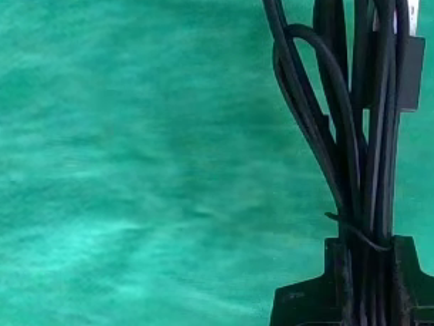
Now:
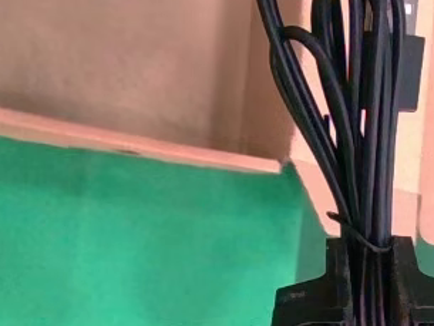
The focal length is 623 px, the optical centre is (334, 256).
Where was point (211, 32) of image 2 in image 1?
out of view
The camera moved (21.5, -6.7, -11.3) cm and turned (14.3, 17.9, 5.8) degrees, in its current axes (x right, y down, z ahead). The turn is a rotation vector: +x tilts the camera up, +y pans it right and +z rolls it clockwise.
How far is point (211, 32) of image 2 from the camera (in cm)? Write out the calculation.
In image 1: out of view, so can't triangulate
Depth by eye ≈ 40.1 cm
